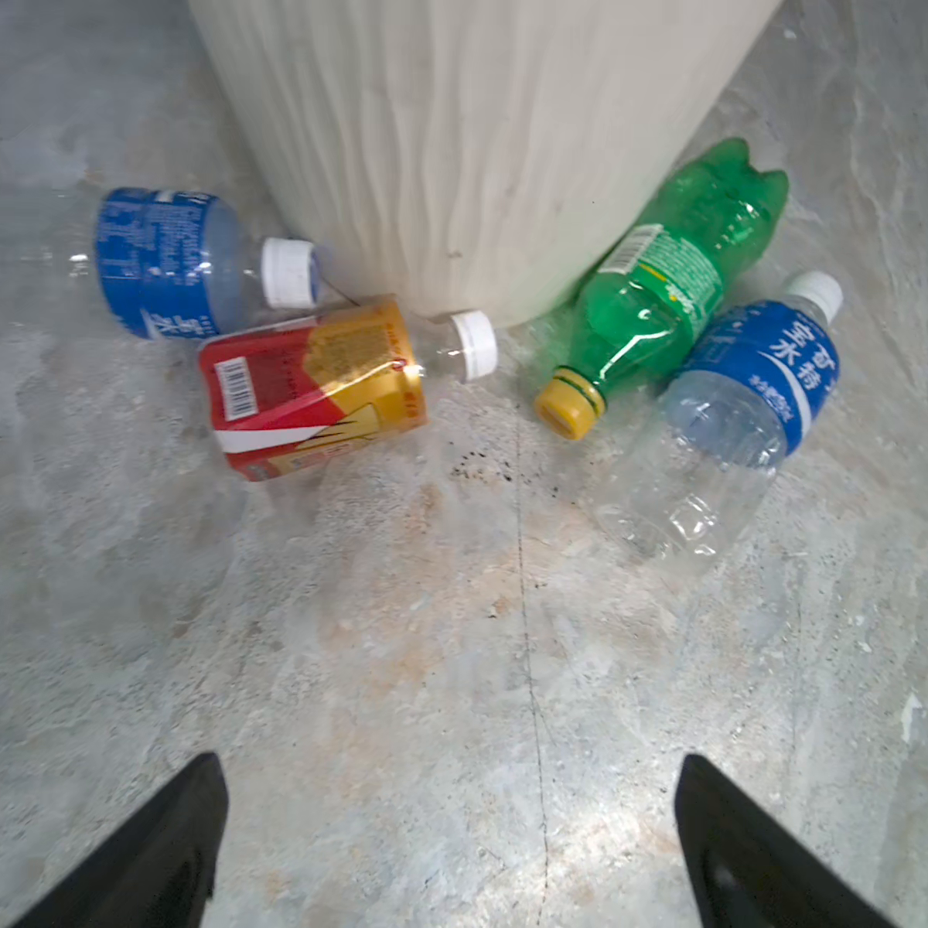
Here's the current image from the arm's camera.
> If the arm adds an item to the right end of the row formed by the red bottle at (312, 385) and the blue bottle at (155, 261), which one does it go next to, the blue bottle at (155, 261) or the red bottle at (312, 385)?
The red bottle
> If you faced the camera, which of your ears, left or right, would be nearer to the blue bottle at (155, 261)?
Right
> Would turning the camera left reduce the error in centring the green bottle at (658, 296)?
No
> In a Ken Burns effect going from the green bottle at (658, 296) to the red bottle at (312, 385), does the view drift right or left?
Left
